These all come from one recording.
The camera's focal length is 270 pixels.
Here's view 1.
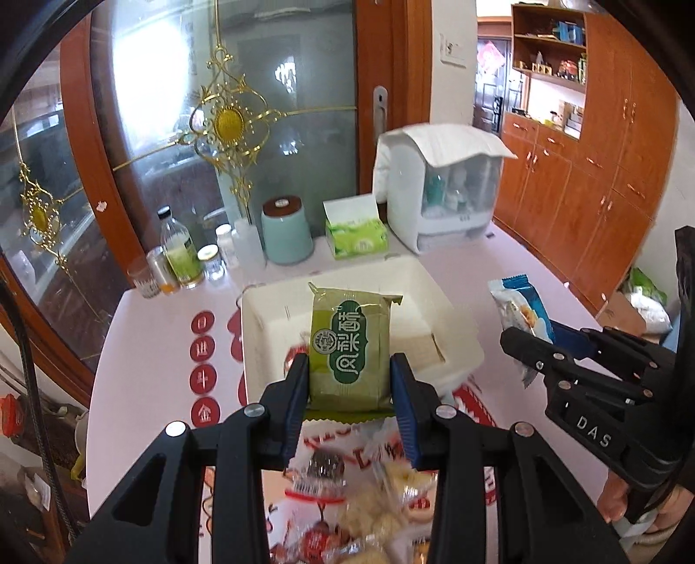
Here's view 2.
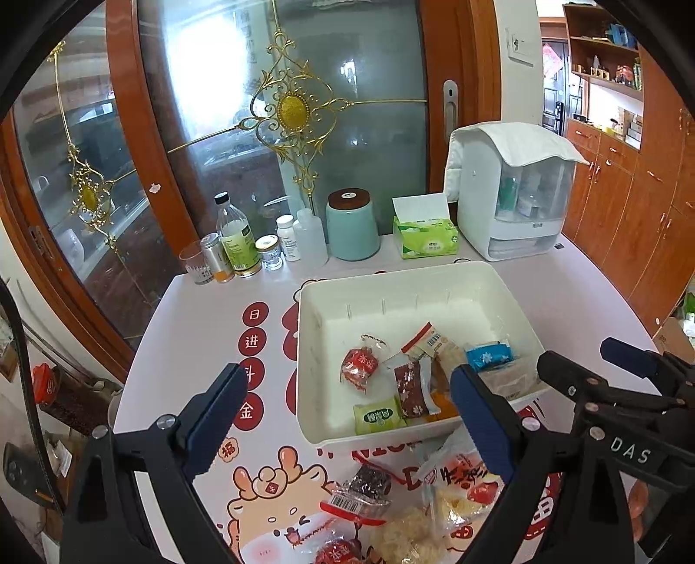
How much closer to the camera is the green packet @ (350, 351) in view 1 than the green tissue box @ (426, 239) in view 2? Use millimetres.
415

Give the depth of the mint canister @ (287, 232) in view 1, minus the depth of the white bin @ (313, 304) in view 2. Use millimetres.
120

